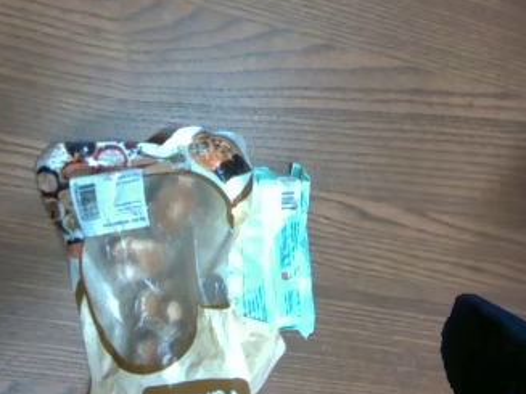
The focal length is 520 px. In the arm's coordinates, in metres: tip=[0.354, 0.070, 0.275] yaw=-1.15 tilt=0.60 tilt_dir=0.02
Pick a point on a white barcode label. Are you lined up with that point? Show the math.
White barcode label: at (106, 195)
Going straight down, the gripper lands at: (90, 218)
Gap right in the image: about 0.010 m
Gap up in the image: about 0.014 m
Image right, in the arm's axes = (cos(yaw), sin(yaw)) = (cos(-1.15), sin(-1.15)) = (0.408, -0.913)
Image up, in the arm's axes = (-sin(yaw), cos(yaw)) = (0.913, 0.408)
Move = gap right * image right + gap up * image up = 0.010 * (0.408, -0.913) + 0.014 * (0.913, 0.408) = (0.017, -0.003) m
Goal = tip + move = (0.354, 0.070) + (0.017, -0.003) = (0.371, 0.067) m
Distance to move = sqrt(0.017^2 + (-0.003)^2) = 0.017 m
Lined up (within 0.02 m)? 0.017 < 0.02, so yes
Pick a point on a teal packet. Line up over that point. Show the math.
Teal packet: at (272, 274)
Going straight down, the gripper lands at: (90, 218)
Gap right in the image: about 0.129 m
Gap up in the image: about -0.040 m
Image right, in the arm's axes = (cos(yaw), sin(yaw)) = (cos(-1.15), sin(-1.15)) = (0.408, -0.913)
Image up, in the arm's axes = (-sin(yaw), cos(yaw)) = (0.913, 0.408)
Move = gap right * image right + gap up * image up = 0.129 * (0.408, -0.913) + (-0.040) * (0.913, 0.408) = (0.016, -0.134) m
Goal = tip + move = (0.354, 0.070) + (0.016, -0.134) = (0.370, -0.064) m
Distance to move = sqrt(0.016^2 + (-0.134)^2) = 0.135 m
Already lined up (within 0.02 m)? 0.135 >= 0.02, so no
